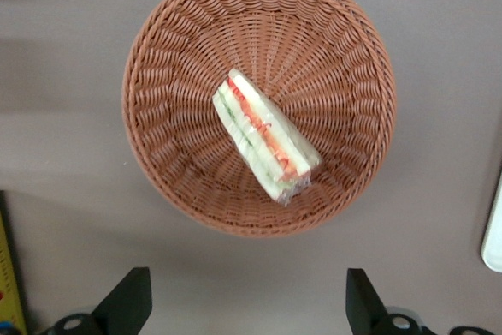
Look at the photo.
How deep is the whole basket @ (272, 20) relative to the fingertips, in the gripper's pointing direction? Close to 9.0 inches.
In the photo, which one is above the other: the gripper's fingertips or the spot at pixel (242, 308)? In the photo, the gripper's fingertips are above the spot at pixel (242, 308).
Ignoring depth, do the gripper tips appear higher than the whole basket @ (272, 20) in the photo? No.
